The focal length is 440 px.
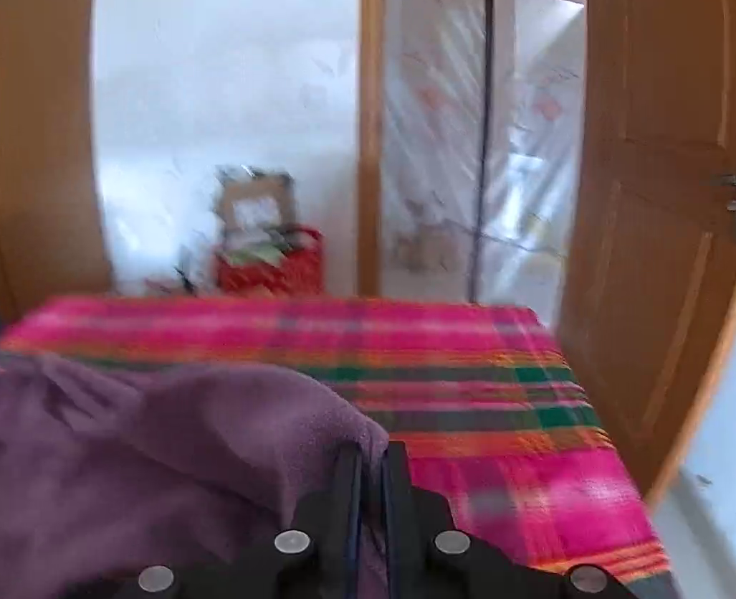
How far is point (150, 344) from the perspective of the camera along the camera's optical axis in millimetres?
473

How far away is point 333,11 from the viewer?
3.713 feet

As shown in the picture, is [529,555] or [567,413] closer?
[529,555]

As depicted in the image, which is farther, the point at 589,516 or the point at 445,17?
the point at 445,17

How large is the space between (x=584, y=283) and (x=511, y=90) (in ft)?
2.516

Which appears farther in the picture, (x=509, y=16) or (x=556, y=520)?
(x=509, y=16)

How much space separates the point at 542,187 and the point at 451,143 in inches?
15.73

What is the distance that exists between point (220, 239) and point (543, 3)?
1.467 metres

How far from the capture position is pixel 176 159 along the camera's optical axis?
51.84 inches

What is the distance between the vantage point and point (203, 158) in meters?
1.316

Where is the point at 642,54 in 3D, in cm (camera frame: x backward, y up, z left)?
(-92.6, 71.6, -76.5)

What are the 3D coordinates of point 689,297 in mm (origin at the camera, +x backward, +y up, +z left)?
(-790, 22, -713)

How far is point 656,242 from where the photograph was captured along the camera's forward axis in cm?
94.8

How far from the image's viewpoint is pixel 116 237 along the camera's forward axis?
141.9 cm

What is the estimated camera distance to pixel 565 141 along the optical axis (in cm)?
151.8

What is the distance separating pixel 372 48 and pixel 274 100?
33.6 centimetres

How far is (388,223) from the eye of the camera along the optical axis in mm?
1651

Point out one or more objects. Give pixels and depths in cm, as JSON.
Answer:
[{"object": "wooden door", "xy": [678, 158], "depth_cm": 82.3}]
